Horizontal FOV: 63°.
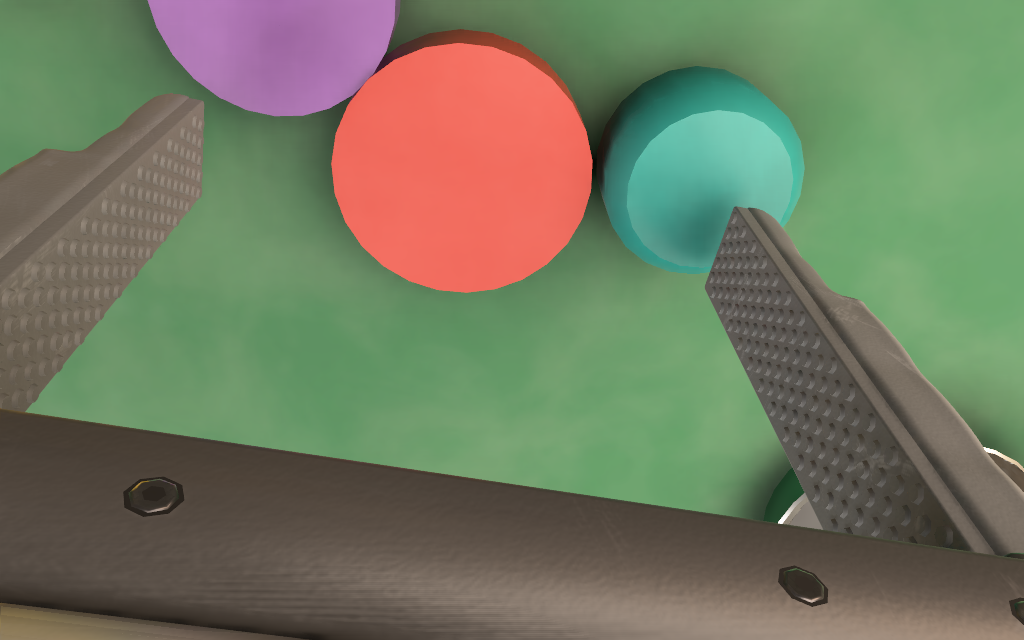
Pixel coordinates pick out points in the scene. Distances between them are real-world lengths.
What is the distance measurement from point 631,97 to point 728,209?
4.1cm

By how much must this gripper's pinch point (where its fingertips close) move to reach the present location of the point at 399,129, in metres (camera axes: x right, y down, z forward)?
(-0.019, -0.020, 0.011)

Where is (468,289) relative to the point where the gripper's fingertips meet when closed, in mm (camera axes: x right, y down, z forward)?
(-2, 21, 35)

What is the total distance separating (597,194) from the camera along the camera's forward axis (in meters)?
0.247

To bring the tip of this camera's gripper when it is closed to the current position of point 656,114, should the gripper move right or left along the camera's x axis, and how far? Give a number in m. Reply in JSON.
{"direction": "right", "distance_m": 0.047}

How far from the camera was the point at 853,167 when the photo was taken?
9.65 inches

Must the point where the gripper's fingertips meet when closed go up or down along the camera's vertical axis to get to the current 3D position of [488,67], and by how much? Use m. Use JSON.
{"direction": "up", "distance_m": 0.034}

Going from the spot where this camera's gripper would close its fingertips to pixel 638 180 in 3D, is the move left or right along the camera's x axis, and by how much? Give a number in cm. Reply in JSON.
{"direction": "right", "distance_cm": 4.3}

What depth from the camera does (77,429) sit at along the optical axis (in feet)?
0.246

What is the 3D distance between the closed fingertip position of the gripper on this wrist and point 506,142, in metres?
0.024

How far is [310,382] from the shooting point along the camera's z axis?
0.907 feet

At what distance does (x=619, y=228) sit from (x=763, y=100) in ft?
0.162

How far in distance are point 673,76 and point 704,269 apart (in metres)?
0.053

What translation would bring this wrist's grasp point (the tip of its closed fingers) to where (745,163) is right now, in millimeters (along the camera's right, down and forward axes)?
(71, -11, 10)

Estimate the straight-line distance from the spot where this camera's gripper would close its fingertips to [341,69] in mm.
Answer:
48

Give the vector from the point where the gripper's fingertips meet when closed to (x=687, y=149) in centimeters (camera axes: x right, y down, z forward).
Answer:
(5.5, -1.4, 0.8)

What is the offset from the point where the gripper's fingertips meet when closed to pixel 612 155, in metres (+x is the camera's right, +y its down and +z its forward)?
(0.037, -0.014, 0.014)

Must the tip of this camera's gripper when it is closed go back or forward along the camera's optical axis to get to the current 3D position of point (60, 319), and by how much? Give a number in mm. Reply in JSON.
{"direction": "back", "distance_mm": 75}

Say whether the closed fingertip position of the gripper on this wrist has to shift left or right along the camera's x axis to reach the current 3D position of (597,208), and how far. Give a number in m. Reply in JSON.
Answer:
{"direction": "right", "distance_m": 0.036}

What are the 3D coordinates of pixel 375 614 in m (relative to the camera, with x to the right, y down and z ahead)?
(-0.011, 0.023, 0.064)
